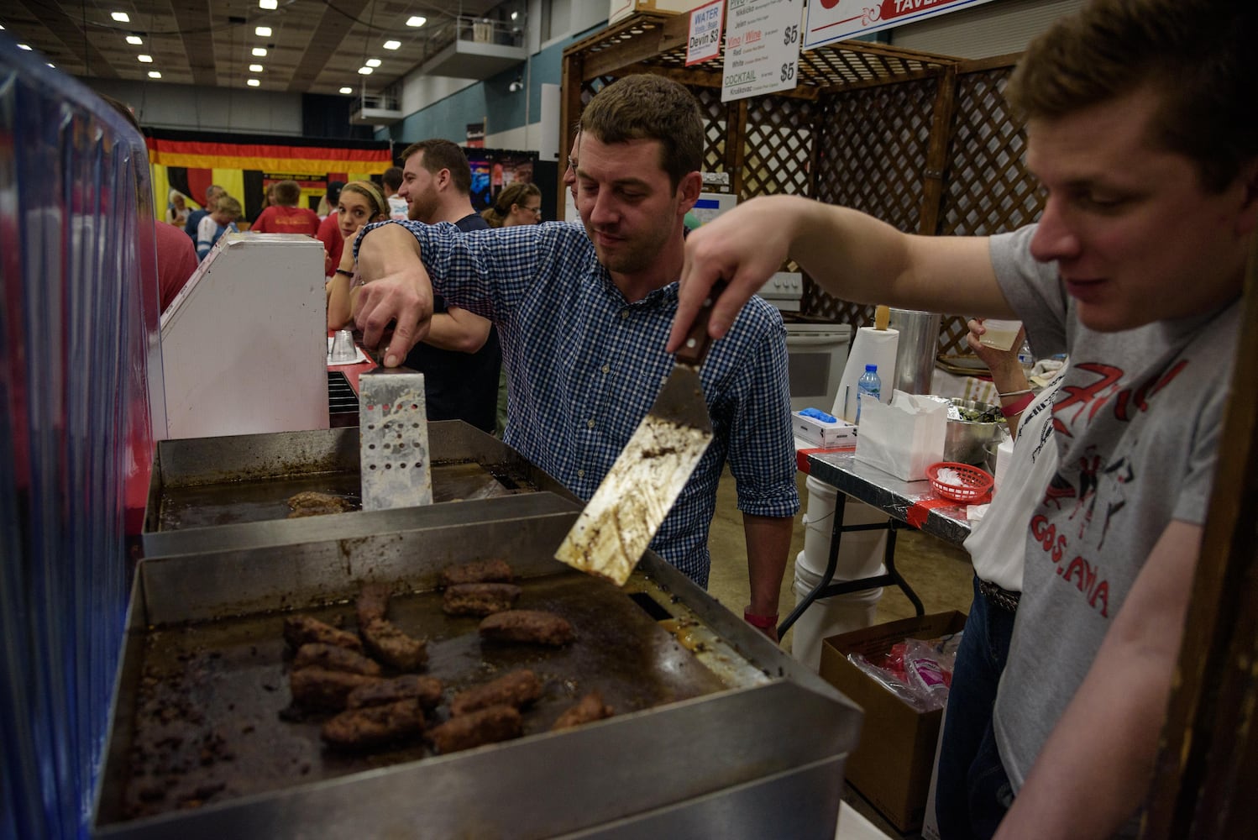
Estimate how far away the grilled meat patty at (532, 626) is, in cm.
105.5
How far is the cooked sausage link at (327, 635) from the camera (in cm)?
100.8
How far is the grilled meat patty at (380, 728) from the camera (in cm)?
84.9
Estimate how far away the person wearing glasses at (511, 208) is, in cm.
516.8
